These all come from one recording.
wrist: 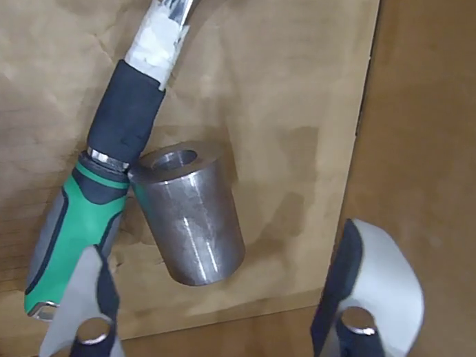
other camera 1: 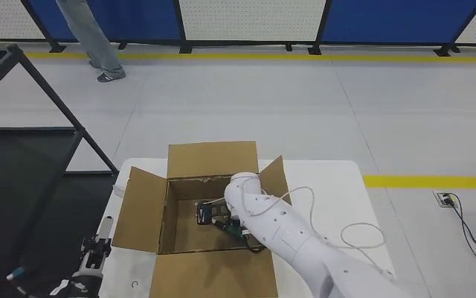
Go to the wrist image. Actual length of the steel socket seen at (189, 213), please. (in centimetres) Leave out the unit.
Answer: 6.1
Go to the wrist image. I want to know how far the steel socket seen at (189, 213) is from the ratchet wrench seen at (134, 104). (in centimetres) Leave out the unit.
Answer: 4.5
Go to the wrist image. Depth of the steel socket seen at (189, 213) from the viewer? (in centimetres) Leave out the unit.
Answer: 12.9
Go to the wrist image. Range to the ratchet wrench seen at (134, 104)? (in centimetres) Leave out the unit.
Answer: 11.9
